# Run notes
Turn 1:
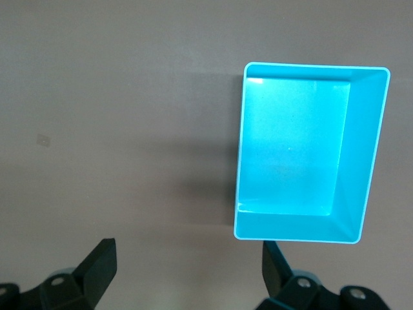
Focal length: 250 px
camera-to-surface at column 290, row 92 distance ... 0.51 m
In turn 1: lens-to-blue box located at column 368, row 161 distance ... 0.45 m
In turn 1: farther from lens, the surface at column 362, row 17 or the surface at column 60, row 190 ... The surface at column 60, row 190
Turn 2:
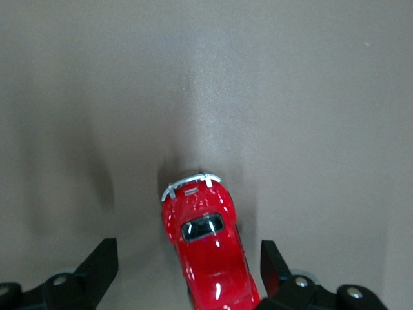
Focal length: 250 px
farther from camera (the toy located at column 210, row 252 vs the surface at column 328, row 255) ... The surface at column 328, row 255
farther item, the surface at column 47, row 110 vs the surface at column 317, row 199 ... The surface at column 317, row 199
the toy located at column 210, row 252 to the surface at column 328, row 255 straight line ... 0.11 m
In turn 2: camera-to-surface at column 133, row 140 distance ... 0.16 m
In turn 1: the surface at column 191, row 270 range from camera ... 0.60 m
